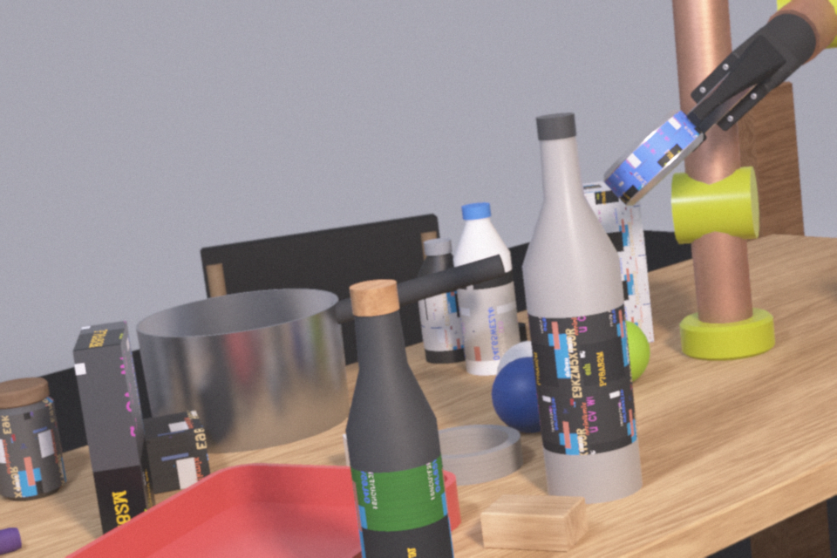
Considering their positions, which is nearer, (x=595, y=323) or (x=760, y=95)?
(x=595, y=323)

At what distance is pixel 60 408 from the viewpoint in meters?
5.490

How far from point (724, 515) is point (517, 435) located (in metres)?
0.231

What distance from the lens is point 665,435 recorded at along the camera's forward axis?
1456 mm

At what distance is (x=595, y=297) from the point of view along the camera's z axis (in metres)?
1.274

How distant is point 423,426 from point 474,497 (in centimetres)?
30.4

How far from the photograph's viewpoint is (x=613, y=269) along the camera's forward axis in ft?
4.209

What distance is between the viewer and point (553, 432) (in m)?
1.306

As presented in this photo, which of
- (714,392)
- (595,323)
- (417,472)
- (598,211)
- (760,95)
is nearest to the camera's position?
(417,472)

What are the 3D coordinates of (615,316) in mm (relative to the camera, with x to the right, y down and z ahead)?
(152, 29, 1286)

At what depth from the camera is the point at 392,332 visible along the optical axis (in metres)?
1.061

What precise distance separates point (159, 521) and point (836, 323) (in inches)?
31.95

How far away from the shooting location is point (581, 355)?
1.280 meters

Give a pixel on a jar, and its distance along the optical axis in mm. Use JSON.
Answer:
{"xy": [29, 441], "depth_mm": 1484}

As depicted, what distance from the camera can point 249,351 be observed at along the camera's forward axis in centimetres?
155.1

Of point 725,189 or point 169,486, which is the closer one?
point 169,486

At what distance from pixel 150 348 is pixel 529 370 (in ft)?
1.211

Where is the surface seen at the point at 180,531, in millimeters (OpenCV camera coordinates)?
(-190, 202, 1337)
